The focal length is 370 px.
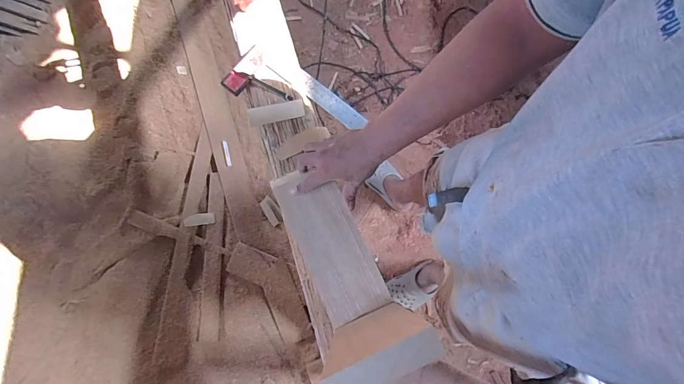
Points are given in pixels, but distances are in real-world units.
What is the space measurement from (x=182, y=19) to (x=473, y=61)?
5.641 feet

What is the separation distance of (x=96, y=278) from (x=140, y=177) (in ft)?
1.310

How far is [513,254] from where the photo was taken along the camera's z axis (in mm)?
350

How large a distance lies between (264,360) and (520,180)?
1.200 m

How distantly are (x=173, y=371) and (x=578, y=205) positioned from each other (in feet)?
4.506

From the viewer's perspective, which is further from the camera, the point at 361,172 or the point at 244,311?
the point at 244,311

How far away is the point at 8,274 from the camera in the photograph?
1.350 m

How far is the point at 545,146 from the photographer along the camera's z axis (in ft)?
1.059

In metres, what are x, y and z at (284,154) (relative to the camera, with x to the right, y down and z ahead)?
(-0.110, -0.072, 0.699)

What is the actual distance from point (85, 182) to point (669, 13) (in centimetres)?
168.9

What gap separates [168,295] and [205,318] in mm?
163

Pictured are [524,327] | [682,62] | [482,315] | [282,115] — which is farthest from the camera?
[282,115]

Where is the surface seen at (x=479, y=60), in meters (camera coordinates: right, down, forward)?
(0.154, -0.148, 0.413)

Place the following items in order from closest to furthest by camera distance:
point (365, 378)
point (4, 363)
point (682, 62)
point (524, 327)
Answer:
point (682, 62) → point (365, 378) → point (524, 327) → point (4, 363)

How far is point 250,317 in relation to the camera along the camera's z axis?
1.319 m

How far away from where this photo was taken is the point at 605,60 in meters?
0.249

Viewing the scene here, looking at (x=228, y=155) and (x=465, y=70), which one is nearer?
(x=465, y=70)

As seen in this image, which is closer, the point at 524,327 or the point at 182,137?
the point at 524,327

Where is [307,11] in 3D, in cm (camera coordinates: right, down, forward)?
(-16.4, -85.4, 173.2)

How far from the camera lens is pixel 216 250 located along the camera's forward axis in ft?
4.510

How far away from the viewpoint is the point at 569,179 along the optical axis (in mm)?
273

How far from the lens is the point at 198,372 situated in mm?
1256

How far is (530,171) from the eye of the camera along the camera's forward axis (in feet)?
1.076
